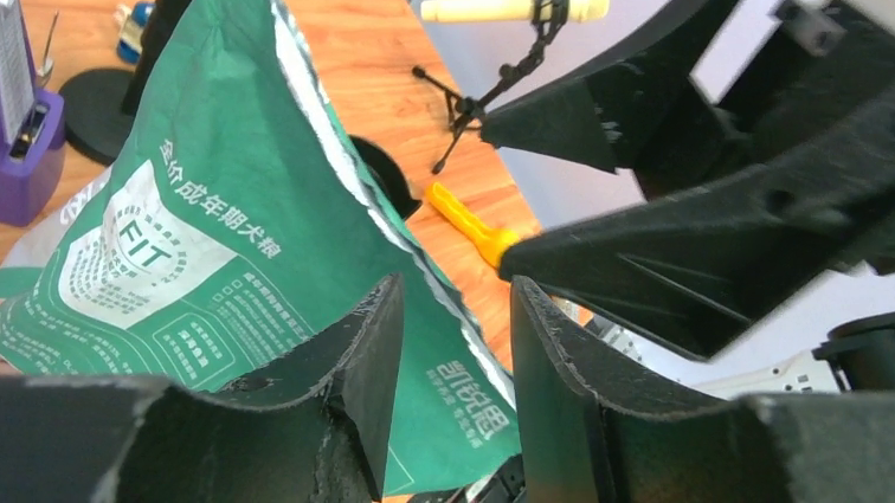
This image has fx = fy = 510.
From the end effector fingertips to the purple metronome at x=7, y=142 it is 37 cm.
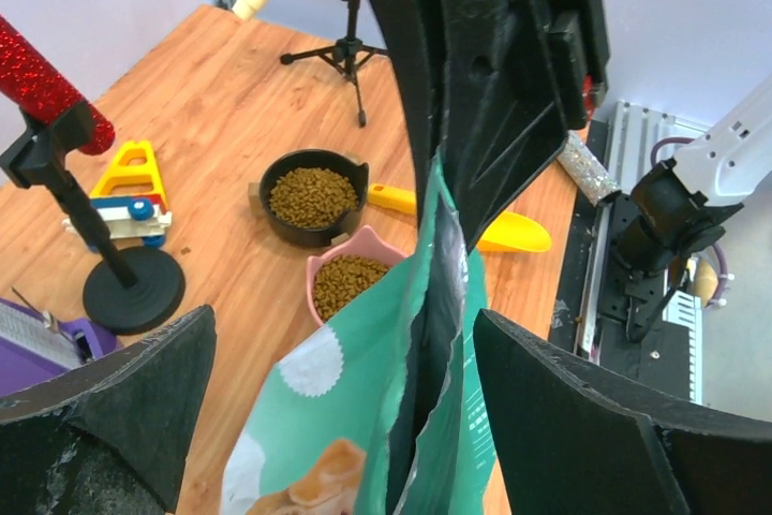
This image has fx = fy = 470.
From the end effector fingertips to the black bowl at x=313, y=238 it is 39 cm.
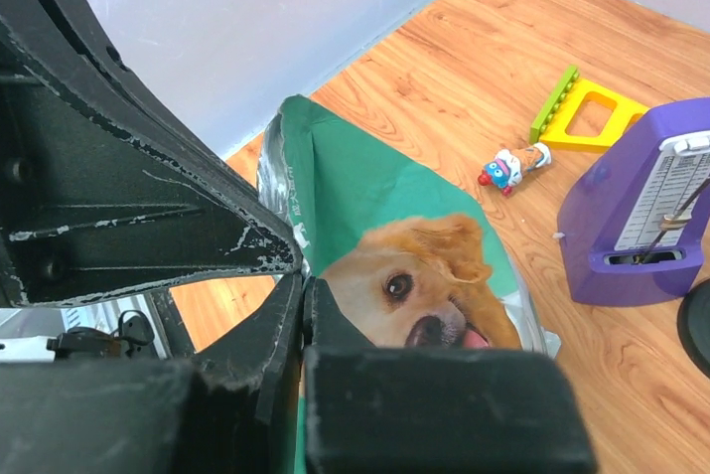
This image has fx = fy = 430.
From the end effector fingertips to the purple metronome at x=638, y=206 it is 28 cm.
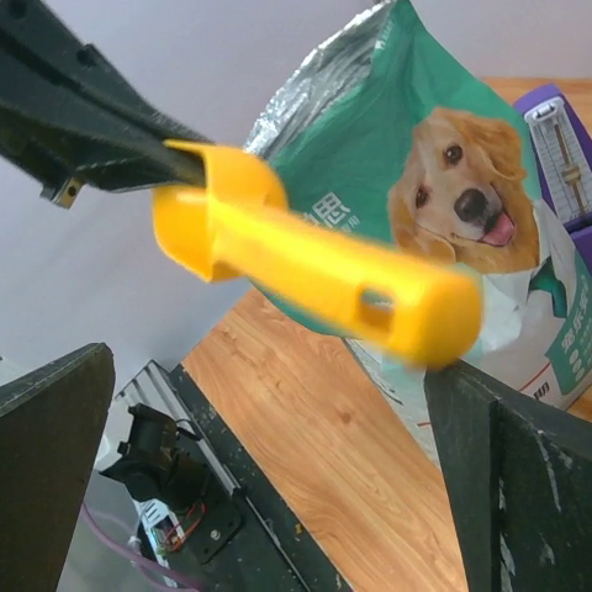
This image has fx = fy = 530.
From the end effector fingertips to the bag at x=390, y=138 it is 23 cm.
